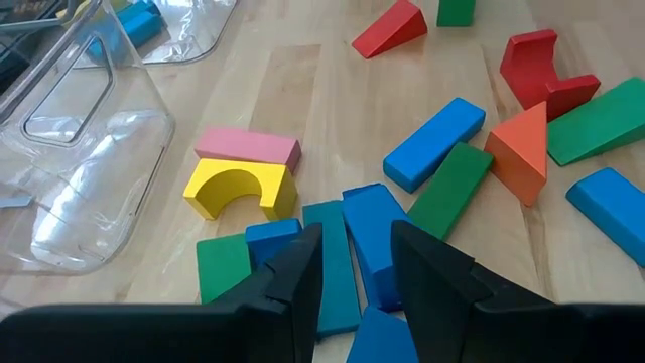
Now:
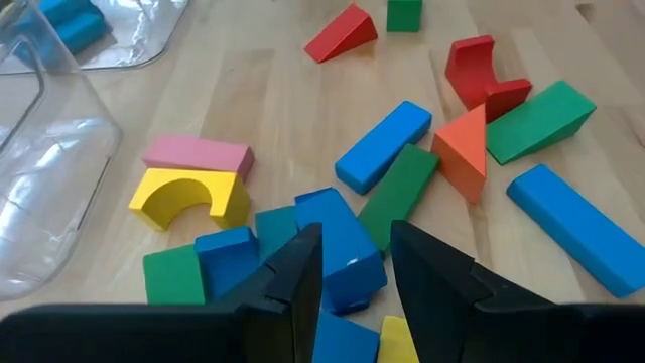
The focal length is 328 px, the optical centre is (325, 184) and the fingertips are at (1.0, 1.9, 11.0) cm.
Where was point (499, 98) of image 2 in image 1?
[561, 95]
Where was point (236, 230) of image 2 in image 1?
[285, 221]
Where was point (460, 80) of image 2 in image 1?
[517, 76]
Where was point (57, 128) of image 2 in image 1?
[119, 118]
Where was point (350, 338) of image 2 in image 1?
[396, 334]
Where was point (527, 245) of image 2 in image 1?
[589, 251]
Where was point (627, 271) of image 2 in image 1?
out of view
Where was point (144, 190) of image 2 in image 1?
[197, 179]
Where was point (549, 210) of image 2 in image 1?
[617, 216]
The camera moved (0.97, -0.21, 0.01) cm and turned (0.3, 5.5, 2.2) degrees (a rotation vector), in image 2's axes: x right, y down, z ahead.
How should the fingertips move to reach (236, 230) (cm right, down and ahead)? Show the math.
Match in image 1: (285, 221)
Lens distortion: small
Corrected for the turn = (285, 221) rotated by (-0.3, -5.5, -2.2) degrees = (254, 226)
Parallax in x = 254 - 236 = 18 px
Pixels from centre = 254 - 325 = -71 px
Depth = (focal length × move right - pixels from centre × move ahead) / parallax = (328 × 0.97 - (-71) × 0.01) / 18 = (318.16 - (-0.71)) / 18 = 318.87 / 18 = 17.7 cm
Right of the camera = (x - centre x) × depth / focal length = (236 - 325) × 17.7 / 328 = -4.8 cm
Down from the camera = (y - centre y) × depth / focal length = (230 - 184) × 17.7 / 328 = 2.5 cm
From the fingertips = (right, down, depth) - fingertips = (-4.8, 2.5, 17.7) - (1.0, 1.9, 11.0) = (-5.8, 0.6, 6.7) cm
Between the fingers? no
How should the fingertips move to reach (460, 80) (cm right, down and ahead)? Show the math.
Match in image 1: (517, 76)
Lens distortion: small, but the point shifts too little to triangulate reliably
Depth by eye ≈ 24.4 cm
Right of the camera ≈ 10.1 cm
Down from the camera ≈ -7.9 cm
From the fingertips = (right, down, depth) - fingertips = (10.1, -7.9, 24.4) - (1.0, 1.9, 11.0) = (9.1, -9.8, 13.4) cm
Between the fingers? no
